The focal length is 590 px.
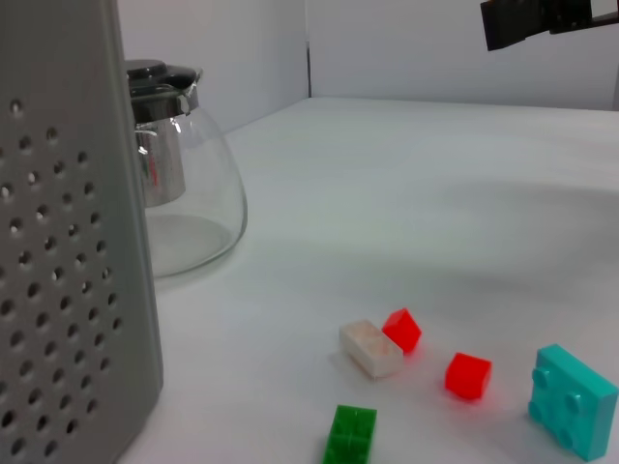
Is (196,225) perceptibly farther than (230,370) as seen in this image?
Yes

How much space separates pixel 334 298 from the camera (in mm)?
337

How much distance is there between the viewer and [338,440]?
0.722ft

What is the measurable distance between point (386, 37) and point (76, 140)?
2.253 ft

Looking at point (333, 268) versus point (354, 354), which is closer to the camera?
point (354, 354)

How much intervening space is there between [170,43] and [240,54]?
0.414 feet

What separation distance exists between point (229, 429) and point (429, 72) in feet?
2.17

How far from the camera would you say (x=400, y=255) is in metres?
0.38

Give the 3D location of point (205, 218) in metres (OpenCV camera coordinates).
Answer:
(-0.064, -0.011, 0.382)

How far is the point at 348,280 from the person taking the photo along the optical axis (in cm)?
35.5

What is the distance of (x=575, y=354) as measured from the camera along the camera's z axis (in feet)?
0.92

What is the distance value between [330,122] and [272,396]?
20.05 inches

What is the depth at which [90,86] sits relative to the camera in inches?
7.27

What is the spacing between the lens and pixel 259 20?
2.386 ft

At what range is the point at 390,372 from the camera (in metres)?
0.27

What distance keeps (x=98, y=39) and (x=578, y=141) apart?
0.53m

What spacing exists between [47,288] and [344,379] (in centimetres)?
14.2

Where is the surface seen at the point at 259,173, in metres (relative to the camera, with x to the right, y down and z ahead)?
(-0.041, -0.059, 0.554)

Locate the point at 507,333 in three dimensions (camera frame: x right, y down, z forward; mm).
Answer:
(102, 50, 298)

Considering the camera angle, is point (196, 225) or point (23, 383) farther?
point (196, 225)

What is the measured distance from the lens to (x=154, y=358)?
9.41 inches

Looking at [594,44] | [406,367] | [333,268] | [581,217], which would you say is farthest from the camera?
[594,44]

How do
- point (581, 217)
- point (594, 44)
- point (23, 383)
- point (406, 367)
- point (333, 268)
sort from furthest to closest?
point (594, 44) > point (581, 217) > point (333, 268) > point (406, 367) > point (23, 383)
